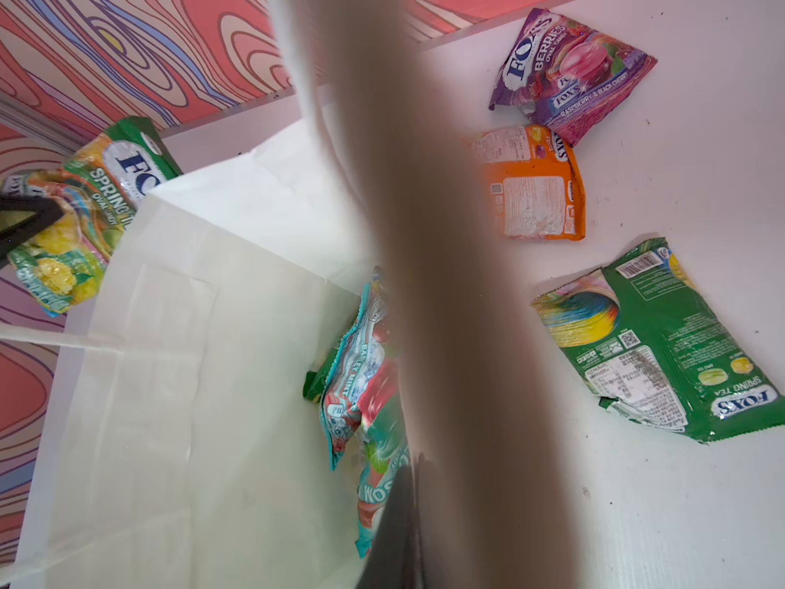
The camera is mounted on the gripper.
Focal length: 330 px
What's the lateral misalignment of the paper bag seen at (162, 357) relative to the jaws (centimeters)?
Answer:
left by 12.3 centimeters
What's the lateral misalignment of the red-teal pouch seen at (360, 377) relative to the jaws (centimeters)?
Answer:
left by 3.1 centimeters
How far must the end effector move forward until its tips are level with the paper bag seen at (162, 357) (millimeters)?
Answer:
74 millimeters
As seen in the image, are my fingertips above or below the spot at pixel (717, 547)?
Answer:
above
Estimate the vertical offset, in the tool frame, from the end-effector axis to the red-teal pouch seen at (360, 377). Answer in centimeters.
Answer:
down by 6.1 centimeters
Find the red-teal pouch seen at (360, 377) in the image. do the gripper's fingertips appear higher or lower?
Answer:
lower
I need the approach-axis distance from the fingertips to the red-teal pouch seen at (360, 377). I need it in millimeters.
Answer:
115 millimeters
